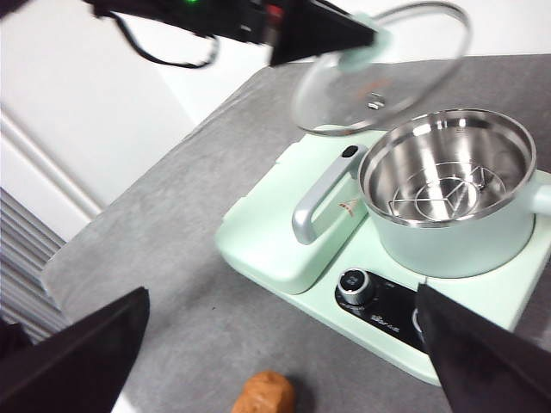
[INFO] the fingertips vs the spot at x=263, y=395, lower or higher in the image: higher
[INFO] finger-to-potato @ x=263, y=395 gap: 11.9 inches
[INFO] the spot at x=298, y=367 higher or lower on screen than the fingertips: lower
